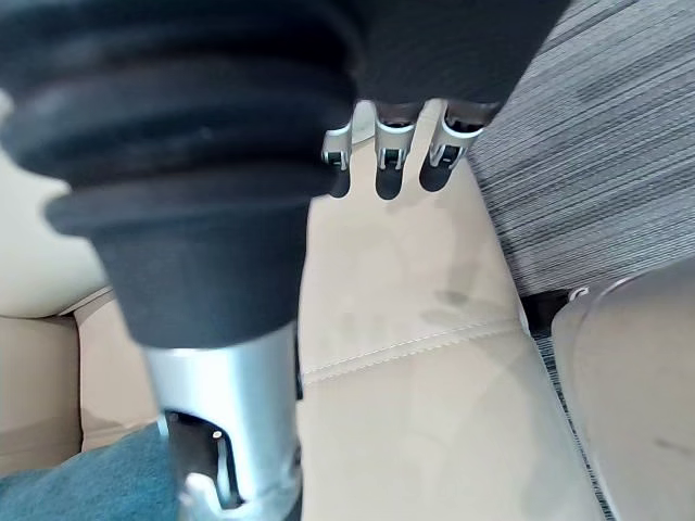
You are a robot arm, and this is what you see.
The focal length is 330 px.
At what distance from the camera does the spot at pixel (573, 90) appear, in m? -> 0.556
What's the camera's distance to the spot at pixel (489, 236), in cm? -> 27.0
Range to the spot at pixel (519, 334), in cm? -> 23.8
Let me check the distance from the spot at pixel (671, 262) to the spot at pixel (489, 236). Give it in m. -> 0.417
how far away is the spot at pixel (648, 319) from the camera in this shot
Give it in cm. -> 18.2
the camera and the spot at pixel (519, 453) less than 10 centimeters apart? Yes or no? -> no
